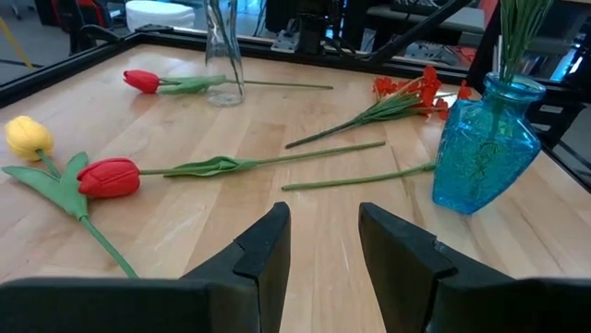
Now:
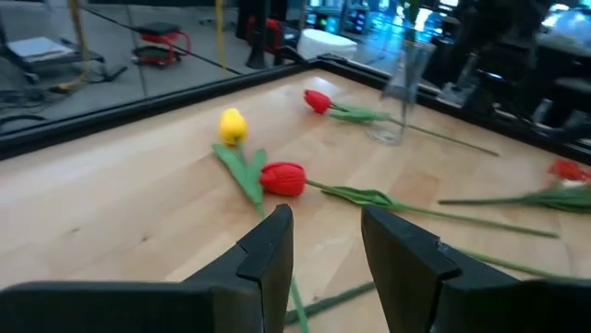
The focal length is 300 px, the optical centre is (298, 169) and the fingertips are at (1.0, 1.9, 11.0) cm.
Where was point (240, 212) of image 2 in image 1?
[65, 235]
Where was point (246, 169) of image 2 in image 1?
[59, 183]
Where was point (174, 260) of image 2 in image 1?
out of view
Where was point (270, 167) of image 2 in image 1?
[85, 172]
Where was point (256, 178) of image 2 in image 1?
[74, 190]
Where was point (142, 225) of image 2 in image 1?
out of view
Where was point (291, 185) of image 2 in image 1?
[120, 183]
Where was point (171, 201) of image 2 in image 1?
out of view
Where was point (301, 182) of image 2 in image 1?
[132, 176]
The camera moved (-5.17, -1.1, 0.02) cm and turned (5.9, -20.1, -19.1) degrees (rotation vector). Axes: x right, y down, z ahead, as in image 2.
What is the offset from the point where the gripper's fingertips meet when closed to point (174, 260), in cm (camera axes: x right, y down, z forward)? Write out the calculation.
Same point in image 1: out of view, so can't triangulate
Estimated depth ≈ 22.5 cm
Right of the camera = (x − centre x) × depth / focal length = (174 − 298) × 22.5 / 300 = -9.3 cm
Down from the camera = (y − centre y) × depth / focal length = (260 − 169) × 22.5 / 300 = 6.8 cm
From the fingertips = (right, down, depth) − fingertips = (-9.3, 6.8, 22.5) − (1.0, 1.9, 11.0) = (-10.3, 4.9, 11.5) cm
If I closed now, would that point be between the fingertips? no
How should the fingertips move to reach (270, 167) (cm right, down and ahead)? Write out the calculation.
Same point in image 1: (85, 172)
Lens distortion: small
With the camera's turn undone = (85, 172) rotated by (-5.9, 20.1, 19.1) degrees = (219, 157)
Shift in x = 219 − 270 = -51 px
Pixels from centre = 219 − 298 = -79 px
Depth = (focal length × move right − pixels from centre × move ahead) / shift = (300 × (-5.17) − (-79) × 0.02) / (-51) = (-1551 − (-1.58)) / (-51) = -1549.42 / (-51) = 30.4 cm
Right of the camera = (x − centre x) × depth / focal length = (270 − 298) × 30.4 / 300 = -2.8 cm
Down from the camera = (y − centre y) × depth / focal length = (167 − 169) × 30.4 / 300 = -0.2 cm
From the fingertips = (right, down, depth) − fingertips = (-2.8, -0.2, 30.4) − (1.0, 1.9, 11.0) = (-3.8, -2.1, 19.4) cm
If I closed now, would that point be between the fingertips? no
